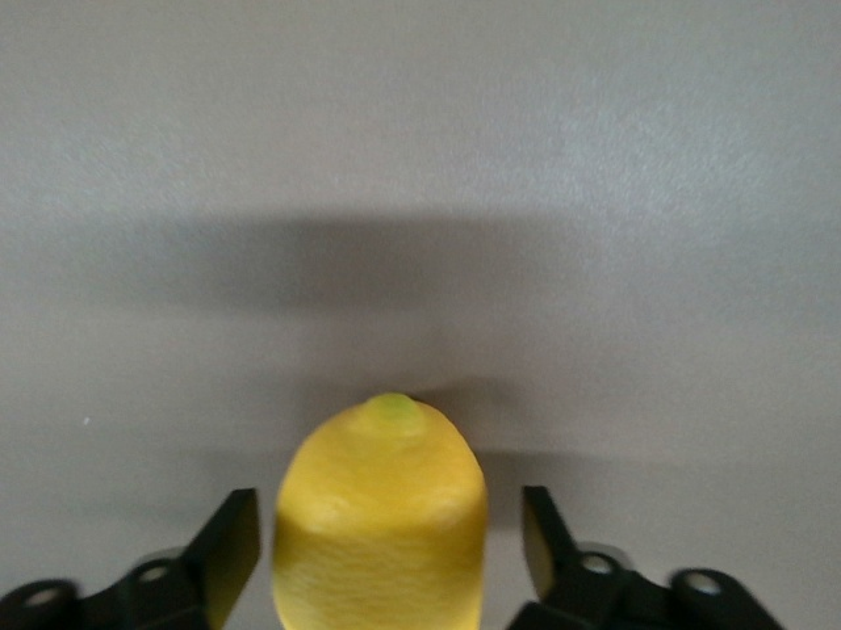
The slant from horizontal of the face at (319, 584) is 20°.
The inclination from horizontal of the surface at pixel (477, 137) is 0°.
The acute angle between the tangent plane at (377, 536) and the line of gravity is 69°.
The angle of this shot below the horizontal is 77°.
